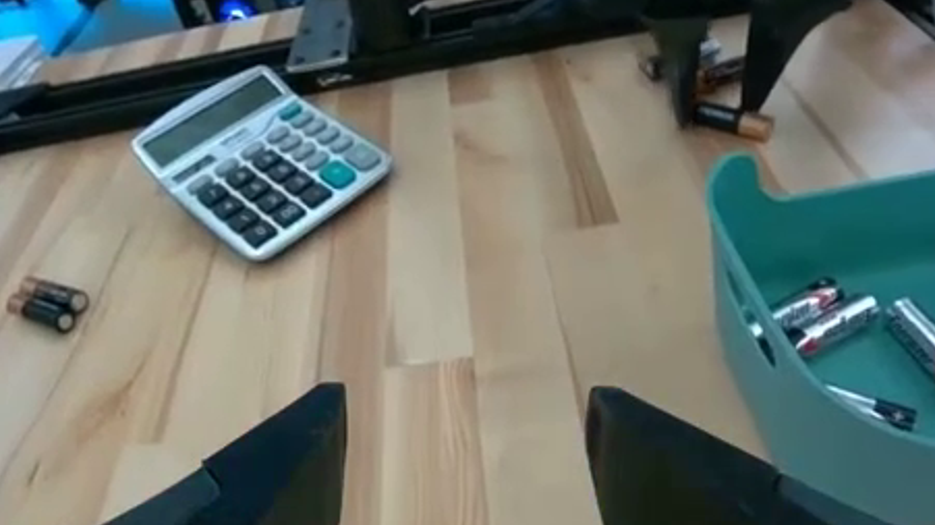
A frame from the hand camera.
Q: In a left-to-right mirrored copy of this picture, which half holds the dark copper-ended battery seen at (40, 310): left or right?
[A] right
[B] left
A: A
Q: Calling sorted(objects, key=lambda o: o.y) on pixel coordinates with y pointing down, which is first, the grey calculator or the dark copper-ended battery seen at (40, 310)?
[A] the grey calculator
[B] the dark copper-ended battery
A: A
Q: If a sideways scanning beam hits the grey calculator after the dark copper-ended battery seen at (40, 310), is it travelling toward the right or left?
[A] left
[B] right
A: B
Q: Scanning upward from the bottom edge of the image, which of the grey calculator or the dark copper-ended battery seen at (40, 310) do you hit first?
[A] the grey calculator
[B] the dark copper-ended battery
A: B
